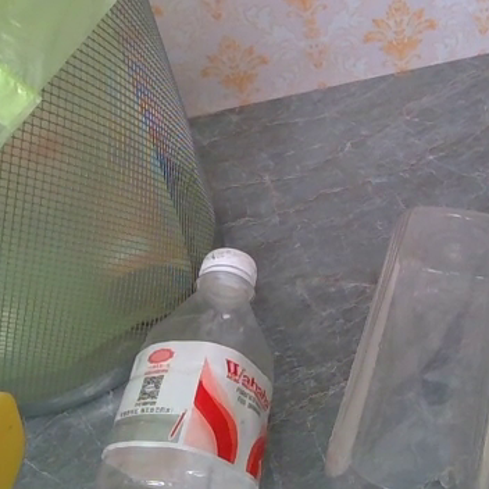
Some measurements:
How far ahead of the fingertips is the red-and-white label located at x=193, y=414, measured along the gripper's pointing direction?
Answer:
0.095 m
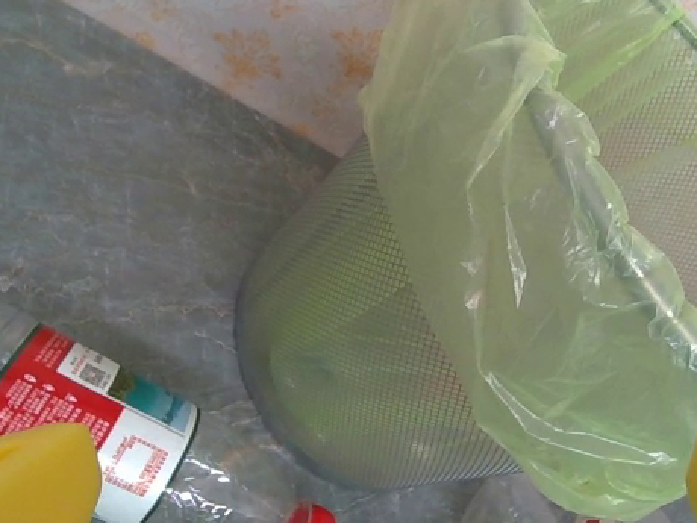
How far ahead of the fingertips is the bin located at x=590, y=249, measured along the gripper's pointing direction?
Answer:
0.089 m
